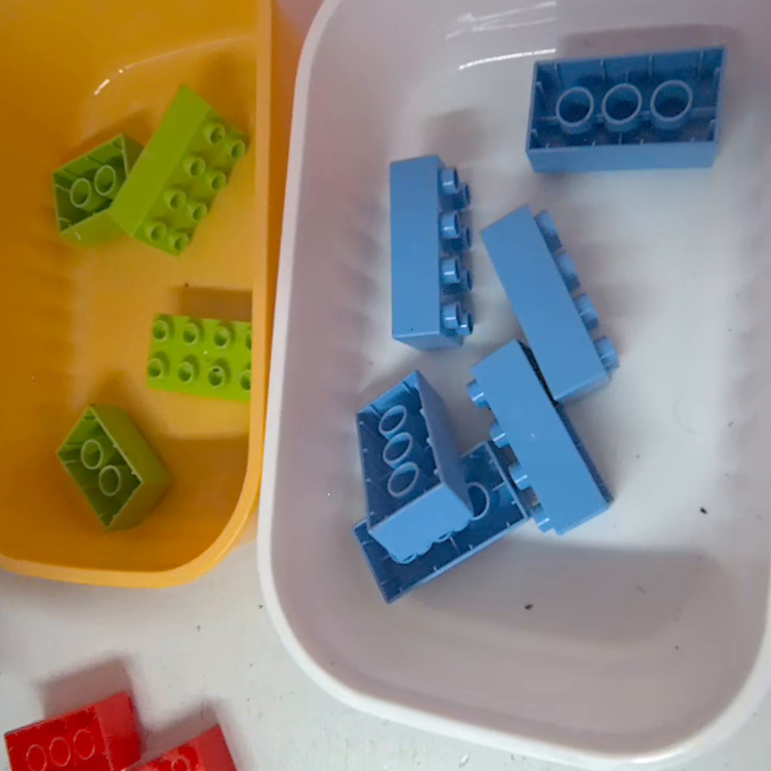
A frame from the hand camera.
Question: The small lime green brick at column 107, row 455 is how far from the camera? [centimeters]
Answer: 32.4

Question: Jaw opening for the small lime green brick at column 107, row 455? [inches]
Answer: 1.6

